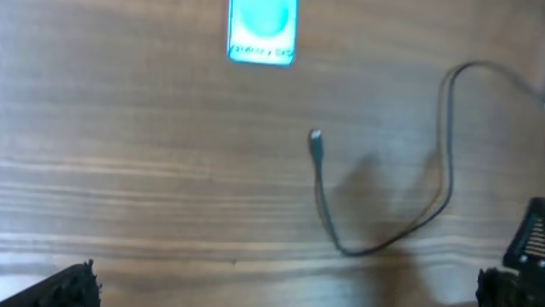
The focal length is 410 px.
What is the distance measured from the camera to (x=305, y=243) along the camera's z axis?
47.3 centimetres

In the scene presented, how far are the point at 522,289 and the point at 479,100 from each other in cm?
50.3

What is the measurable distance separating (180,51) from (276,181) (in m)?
0.166

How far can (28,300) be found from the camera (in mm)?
75

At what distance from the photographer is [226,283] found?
1.479ft

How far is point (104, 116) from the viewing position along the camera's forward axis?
0.381 m

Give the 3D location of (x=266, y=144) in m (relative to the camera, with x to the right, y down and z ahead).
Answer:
(-0.006, -0.010, 0.436)

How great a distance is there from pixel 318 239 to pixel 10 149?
1.043 ft

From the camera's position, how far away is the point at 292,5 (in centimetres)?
41.2

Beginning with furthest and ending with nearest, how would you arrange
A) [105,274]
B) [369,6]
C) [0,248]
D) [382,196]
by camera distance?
[382,196] → [369,6] → [105,274] → [0,248]

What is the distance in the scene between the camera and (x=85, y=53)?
36.6 cm

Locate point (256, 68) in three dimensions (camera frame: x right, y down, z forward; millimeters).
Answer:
(-16, -86, 418)

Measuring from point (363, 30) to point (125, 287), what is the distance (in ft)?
1.202

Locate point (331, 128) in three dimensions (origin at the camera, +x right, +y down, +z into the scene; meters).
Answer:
(0.067, -0.028, 0.458)

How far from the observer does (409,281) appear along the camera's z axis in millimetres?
537

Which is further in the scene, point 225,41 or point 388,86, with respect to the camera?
point 388,86

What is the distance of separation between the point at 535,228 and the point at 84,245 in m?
0.439

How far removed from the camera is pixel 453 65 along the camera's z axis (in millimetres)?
499

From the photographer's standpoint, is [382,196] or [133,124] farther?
[382,196]

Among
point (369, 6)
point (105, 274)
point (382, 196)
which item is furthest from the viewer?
point (382, 196)

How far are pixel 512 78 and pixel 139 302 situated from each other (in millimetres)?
537

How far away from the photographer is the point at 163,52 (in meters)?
0.387

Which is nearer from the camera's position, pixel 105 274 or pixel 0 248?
pixel 0 248
